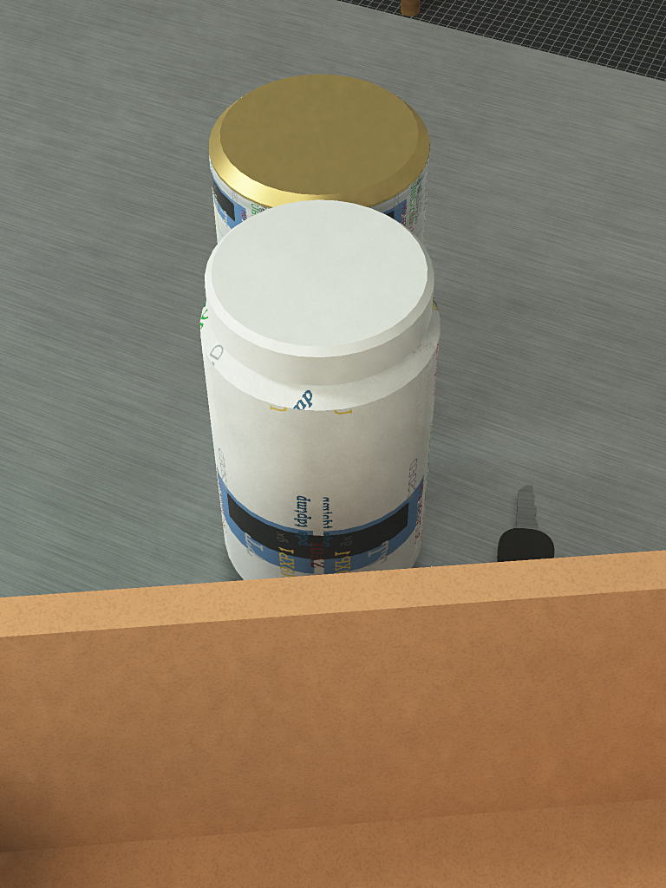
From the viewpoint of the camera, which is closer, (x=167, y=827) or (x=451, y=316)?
(x=167, y=827)

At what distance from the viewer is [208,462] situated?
47.3cm

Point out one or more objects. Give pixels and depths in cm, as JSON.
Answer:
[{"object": "key", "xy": [525, 533], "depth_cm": 44.8}]

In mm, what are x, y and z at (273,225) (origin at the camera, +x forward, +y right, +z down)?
(365, -17, -63)

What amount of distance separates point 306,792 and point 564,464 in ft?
0.56

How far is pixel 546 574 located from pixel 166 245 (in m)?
0.31

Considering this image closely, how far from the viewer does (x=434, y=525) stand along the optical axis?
0.45 meters

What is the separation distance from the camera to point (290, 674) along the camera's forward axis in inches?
12.15

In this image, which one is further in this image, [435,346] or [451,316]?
[451,316]

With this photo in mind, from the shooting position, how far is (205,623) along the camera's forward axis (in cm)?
28.8

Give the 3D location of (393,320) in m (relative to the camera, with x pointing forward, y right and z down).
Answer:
(0.340, 0.016, -0.033)

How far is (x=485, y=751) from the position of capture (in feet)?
1.15

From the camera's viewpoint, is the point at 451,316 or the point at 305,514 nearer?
the point at 305,514

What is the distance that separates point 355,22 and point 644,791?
43.8 cm

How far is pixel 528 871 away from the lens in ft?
1.21

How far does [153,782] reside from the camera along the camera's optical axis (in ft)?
1.14

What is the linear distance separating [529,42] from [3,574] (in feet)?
5.09

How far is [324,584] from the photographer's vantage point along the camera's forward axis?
0.29 m
